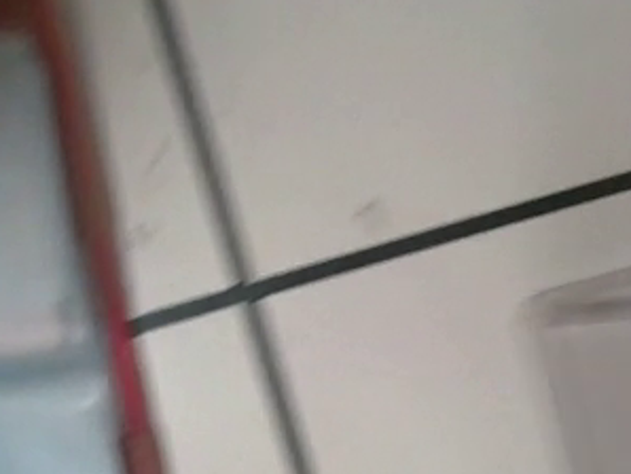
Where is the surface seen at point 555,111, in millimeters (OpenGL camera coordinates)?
(49, 25, -171)

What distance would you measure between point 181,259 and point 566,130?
85 millimetres

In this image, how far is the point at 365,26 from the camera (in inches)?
6.98

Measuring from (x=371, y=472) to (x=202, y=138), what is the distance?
79 millimetres

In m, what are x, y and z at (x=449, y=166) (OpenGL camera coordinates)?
(0.028, 0.014, -0.174)

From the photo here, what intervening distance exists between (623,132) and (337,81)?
59 millimetres

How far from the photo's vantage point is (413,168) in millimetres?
175

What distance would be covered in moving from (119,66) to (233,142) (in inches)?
1.14

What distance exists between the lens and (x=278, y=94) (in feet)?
0.589

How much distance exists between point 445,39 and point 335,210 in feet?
0.135

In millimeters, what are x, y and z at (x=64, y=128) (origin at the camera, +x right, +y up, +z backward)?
(-53, 22, -186)

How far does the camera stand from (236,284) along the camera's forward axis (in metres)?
0.180

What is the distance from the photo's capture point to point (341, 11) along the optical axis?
0.178m

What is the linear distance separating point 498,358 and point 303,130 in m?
0.063

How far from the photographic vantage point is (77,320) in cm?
18.0

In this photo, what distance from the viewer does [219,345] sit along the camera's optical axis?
0.180m

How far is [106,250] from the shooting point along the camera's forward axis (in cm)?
18.4

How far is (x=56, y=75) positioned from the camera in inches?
7.32
